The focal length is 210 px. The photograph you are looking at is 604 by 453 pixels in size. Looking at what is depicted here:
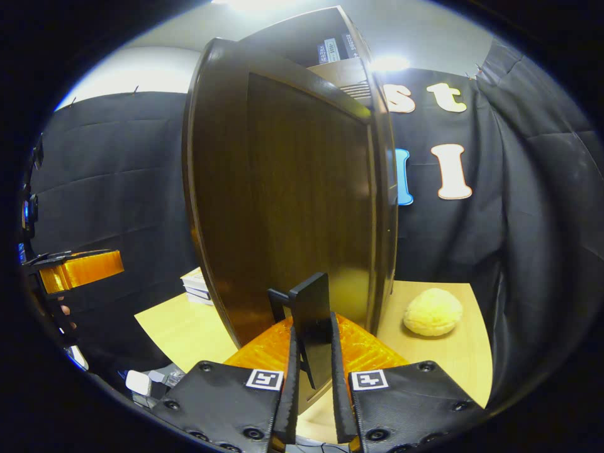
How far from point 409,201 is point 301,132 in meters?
0.895

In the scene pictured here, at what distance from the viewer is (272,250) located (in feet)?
0.453

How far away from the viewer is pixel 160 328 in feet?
1.814

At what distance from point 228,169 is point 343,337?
0.410 ft

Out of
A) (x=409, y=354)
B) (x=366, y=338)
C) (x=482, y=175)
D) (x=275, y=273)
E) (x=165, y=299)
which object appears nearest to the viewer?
(x=366, y=338)

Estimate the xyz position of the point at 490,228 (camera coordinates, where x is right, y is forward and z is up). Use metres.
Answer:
(0.894, 0.644, -0.004)

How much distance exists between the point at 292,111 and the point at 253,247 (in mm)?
122

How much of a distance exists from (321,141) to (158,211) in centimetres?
137.5

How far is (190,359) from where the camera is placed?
416mm

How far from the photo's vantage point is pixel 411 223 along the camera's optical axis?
2.896 feet

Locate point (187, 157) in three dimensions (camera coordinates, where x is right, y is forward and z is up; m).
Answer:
(-0.058, 0.084, 0.039)

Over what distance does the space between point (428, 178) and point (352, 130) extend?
2.700ft

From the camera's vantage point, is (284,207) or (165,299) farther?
(165,299)

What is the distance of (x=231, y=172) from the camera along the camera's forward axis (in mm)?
105

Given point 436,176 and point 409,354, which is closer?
point 409,354

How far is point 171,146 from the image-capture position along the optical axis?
48.40 inches

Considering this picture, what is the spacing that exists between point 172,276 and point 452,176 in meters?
1.758

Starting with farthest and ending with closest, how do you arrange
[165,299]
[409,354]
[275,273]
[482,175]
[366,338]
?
[165,299] → [482,175] → [409,354] → [275,273] → [366,338]

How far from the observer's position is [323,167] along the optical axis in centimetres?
18.1

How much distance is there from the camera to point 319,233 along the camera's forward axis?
0.607 feet

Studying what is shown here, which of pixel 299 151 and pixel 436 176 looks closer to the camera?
pixel 299 151

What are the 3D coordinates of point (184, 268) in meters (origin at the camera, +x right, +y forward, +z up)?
(-0.818, 1.195, -0.324)

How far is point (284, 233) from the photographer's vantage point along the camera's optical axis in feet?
0.486
